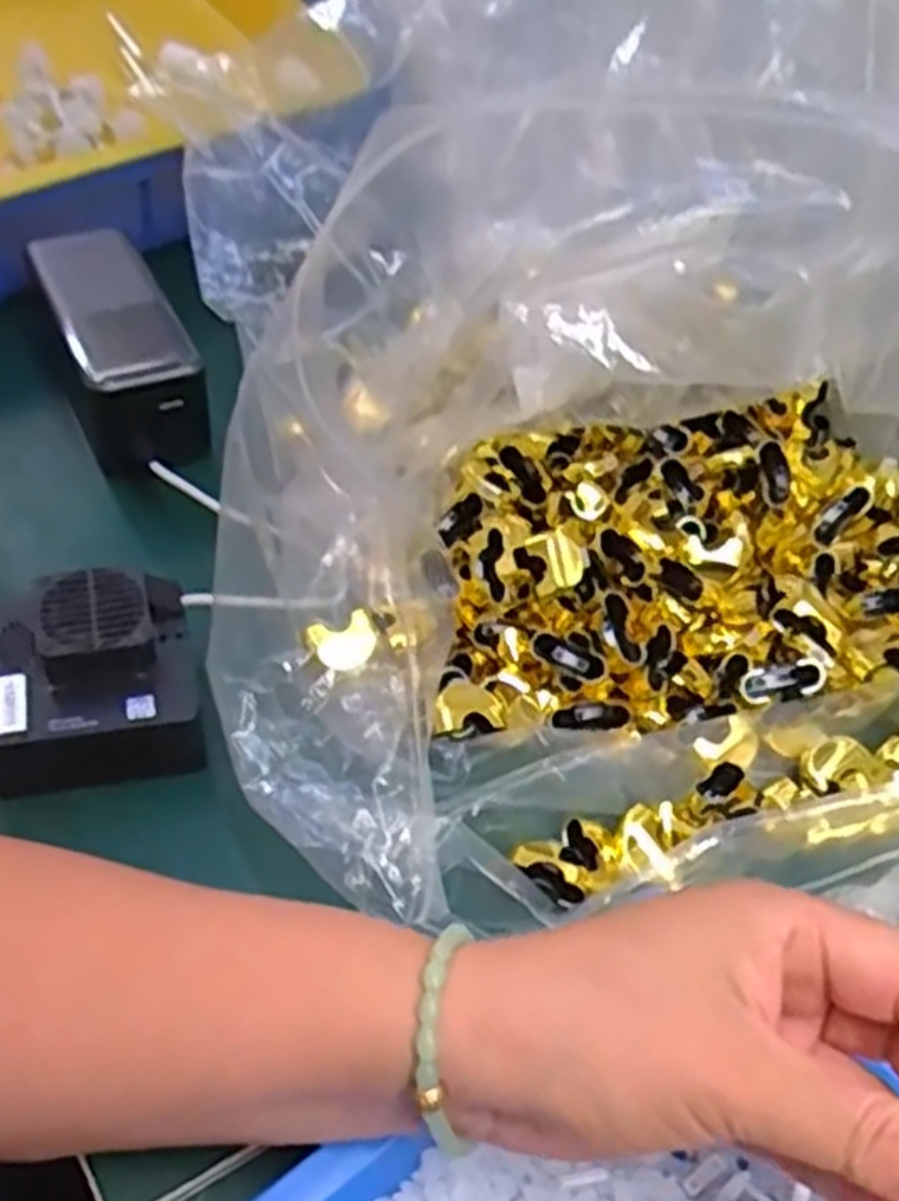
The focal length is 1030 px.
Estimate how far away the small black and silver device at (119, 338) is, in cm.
49.8
